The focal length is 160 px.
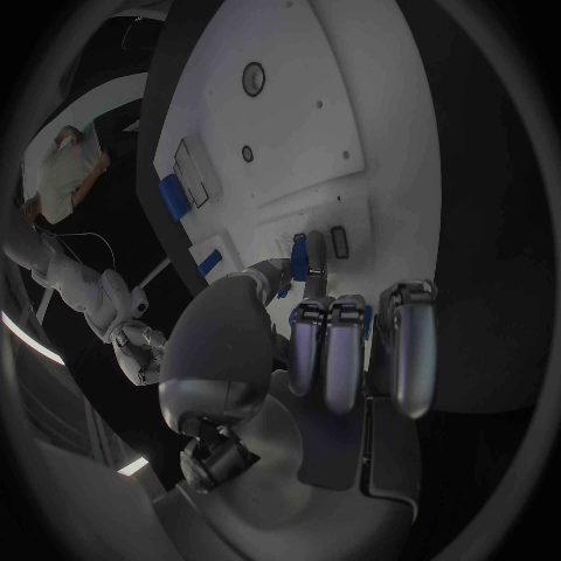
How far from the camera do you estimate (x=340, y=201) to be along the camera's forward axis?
10.7 cm

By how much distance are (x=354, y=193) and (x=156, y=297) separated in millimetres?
1246

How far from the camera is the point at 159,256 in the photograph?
0.924m

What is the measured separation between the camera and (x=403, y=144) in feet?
0.215

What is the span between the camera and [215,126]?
4.78 inches

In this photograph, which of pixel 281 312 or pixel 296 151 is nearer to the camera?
pixel 296 151

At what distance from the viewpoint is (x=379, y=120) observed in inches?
2.62

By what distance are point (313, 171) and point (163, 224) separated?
0.482 m

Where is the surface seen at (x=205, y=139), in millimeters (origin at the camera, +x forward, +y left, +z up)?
(140, 88, 128)

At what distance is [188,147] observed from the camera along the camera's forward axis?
0.442 ft

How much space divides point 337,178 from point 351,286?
0.274 feet

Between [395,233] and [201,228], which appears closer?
[395,233]

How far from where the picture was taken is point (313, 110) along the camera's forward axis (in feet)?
0.251

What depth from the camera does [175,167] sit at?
0.562ft

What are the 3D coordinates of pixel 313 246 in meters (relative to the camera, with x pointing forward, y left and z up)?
(0.117, -0.023, 0.021)

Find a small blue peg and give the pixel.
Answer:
(299, 256)

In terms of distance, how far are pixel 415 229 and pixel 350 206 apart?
5.1cm
